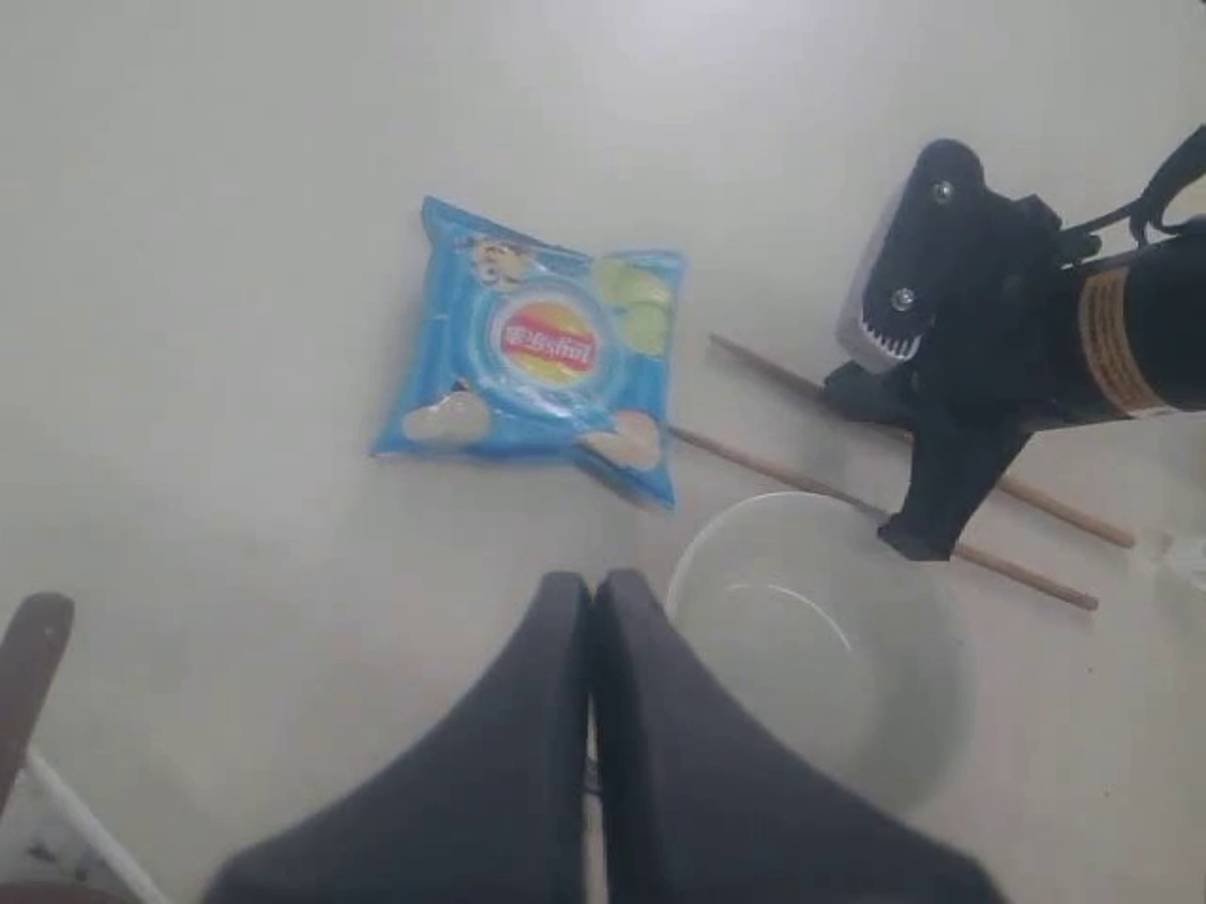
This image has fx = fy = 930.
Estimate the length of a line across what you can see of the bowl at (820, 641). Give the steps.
Real size ~ 12.6 cm
Edge pixels: (714, 517), (953, 755)
Size in pixels = sqrt((953 - 714)**2 + (755 - 517)**2) = 337 px
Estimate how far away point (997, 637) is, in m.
0.418
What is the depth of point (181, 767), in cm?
31.8
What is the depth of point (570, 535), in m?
0.388
